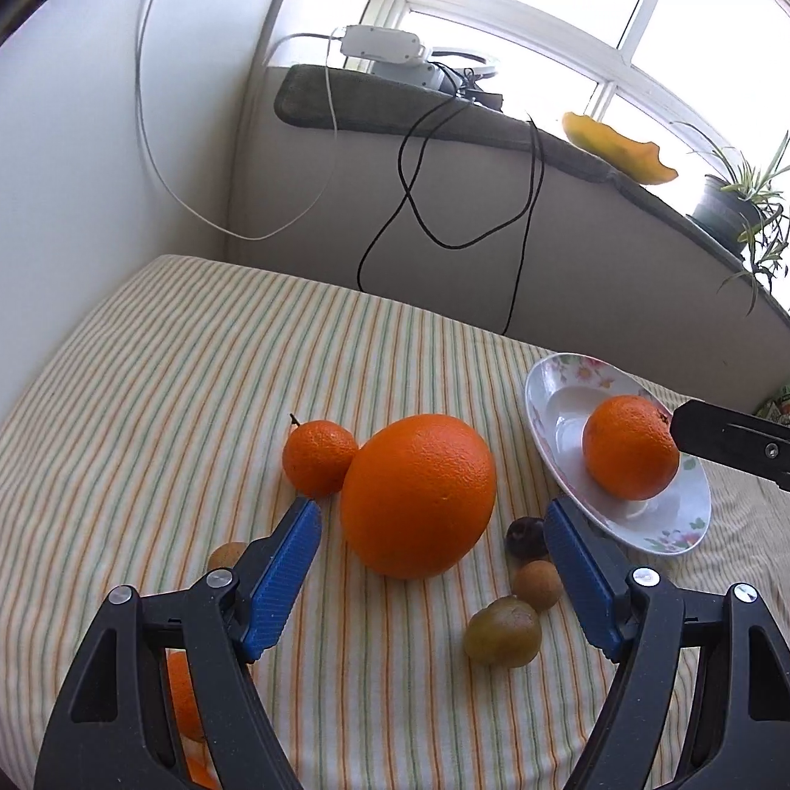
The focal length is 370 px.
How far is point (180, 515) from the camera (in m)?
0.137
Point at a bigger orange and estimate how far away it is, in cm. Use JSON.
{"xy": [419, 496], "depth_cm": 13.1}
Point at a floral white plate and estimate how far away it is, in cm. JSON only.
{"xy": [677, 517], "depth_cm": 21.3}
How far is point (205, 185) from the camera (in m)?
0.309
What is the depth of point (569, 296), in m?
0.499
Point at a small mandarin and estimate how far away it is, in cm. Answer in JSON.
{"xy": [319, 456], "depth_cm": 15.7}
